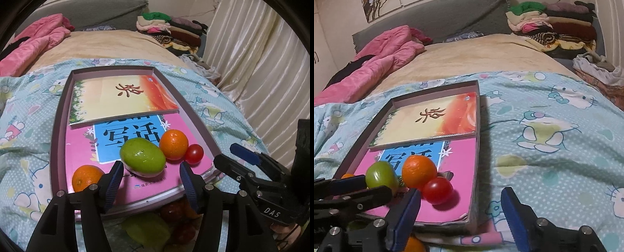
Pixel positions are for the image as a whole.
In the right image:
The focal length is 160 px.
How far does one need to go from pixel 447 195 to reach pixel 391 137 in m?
0.18

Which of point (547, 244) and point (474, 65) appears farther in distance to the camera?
point (474, 65)

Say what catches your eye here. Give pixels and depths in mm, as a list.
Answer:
- tomato (437, 190): 143 mm

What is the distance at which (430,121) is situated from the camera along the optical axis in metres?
0.28

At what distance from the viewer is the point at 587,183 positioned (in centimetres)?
14.4

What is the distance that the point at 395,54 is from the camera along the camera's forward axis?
1039mm

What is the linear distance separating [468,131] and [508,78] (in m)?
0.23

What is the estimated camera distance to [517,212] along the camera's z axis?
0.258 ft

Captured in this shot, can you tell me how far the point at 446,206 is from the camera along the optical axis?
0.15 m

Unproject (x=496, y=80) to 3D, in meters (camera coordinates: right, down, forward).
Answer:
(0.069, -0.116, 0.395)

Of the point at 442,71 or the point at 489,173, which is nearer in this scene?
the point at 489,173

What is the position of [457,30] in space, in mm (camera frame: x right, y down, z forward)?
(-121, -1147, 1687)

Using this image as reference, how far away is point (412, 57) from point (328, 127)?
0.90 m

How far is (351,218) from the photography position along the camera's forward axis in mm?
84

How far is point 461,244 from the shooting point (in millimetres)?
109

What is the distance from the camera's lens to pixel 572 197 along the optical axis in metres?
0.14

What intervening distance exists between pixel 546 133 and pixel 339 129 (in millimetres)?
521

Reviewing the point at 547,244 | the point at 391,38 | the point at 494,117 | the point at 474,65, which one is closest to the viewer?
the point at 547,244
